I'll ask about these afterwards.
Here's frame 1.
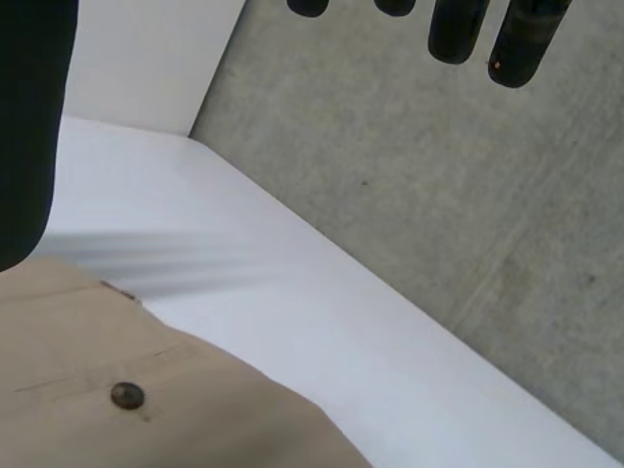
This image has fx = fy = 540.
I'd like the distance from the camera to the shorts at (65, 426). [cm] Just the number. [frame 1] 28.2
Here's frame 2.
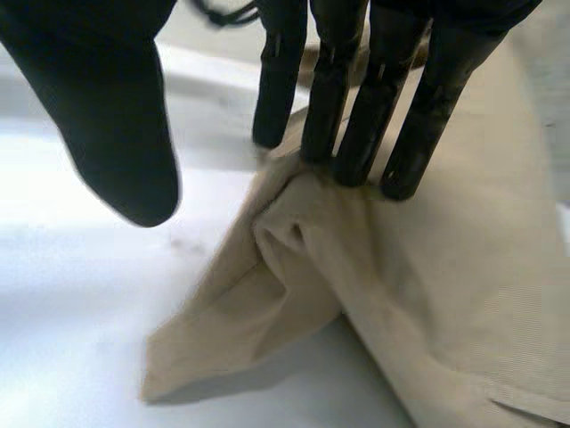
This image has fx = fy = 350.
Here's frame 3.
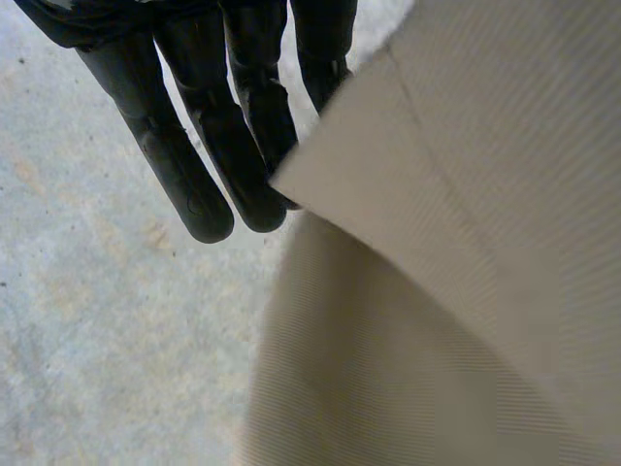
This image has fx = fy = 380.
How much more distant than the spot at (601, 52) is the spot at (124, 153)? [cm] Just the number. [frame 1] 12.7
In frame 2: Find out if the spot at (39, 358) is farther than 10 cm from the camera yes
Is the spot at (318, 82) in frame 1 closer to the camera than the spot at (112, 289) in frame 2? no
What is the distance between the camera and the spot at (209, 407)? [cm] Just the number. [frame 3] 47.4
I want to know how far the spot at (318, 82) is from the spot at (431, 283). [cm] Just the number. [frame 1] 34.7
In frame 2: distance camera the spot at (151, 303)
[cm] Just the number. 22.5
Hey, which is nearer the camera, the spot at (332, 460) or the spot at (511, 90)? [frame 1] spot at (332, 460)
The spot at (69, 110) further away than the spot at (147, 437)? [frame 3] yes
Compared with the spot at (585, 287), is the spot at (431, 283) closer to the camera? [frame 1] no
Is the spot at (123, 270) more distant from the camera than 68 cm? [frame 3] no
